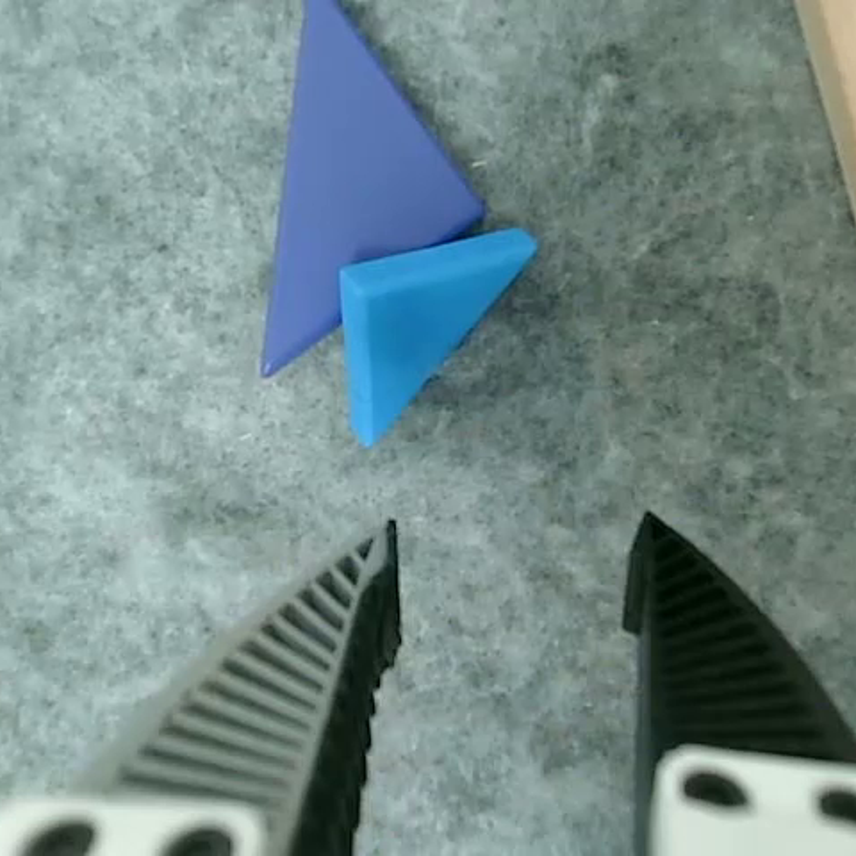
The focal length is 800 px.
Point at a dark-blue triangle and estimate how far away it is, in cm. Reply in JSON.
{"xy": [350, 179], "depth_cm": 13.8}
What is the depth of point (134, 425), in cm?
15.3
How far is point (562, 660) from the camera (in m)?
0.161
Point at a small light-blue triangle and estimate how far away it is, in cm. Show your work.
Position in the image: (414, 314)
Opposite edges: (357, 264), (455, 347)
Span in pixels = √((455 - 357)² + (347 - 264)²) = 128 px
Real span ≈ 2.3 cm
Depth = focal length · real span / span in pixels = 800 · 2.3 / 128 = 14.4 cm
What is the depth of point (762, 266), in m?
0.150
